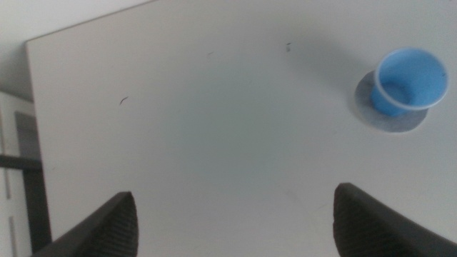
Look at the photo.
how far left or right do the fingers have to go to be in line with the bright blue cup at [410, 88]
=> right: 21.8 cm
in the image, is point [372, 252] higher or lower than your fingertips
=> lower
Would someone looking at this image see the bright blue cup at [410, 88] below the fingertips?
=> no
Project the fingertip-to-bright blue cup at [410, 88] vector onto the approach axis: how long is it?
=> 28.7 cm
